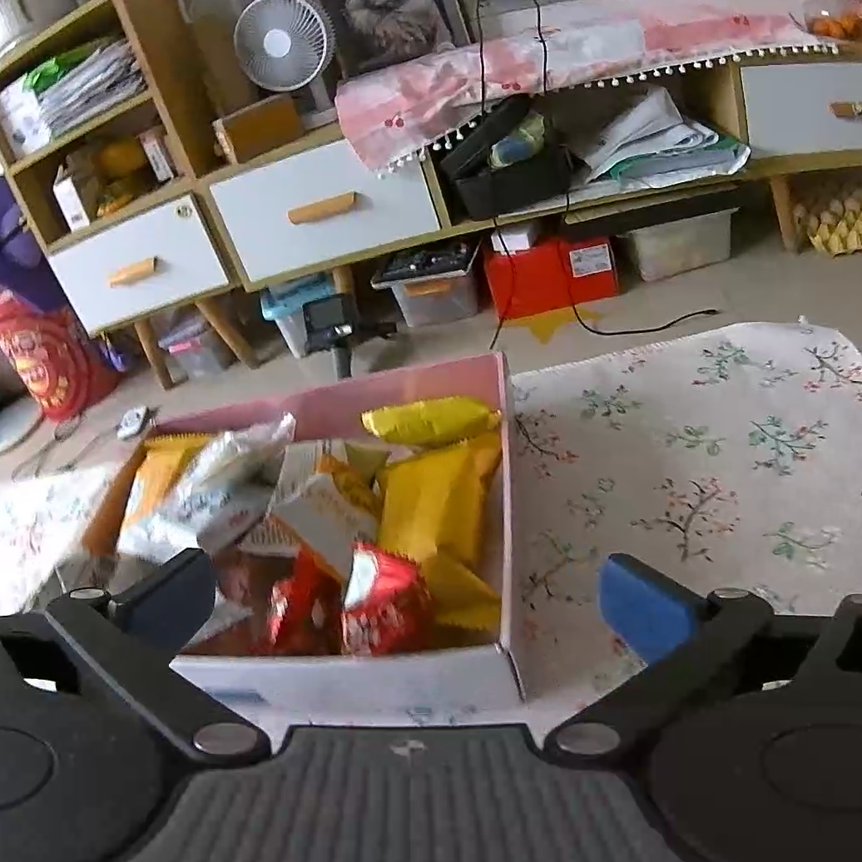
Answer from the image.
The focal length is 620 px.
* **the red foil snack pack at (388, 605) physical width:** 3.0 cm
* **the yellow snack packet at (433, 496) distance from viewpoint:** 26.8 cm
